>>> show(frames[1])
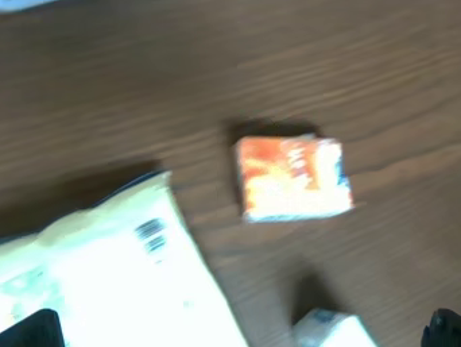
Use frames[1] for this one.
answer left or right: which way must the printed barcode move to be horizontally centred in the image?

right

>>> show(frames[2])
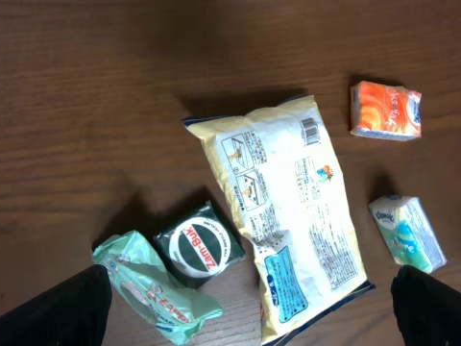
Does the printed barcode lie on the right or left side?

right

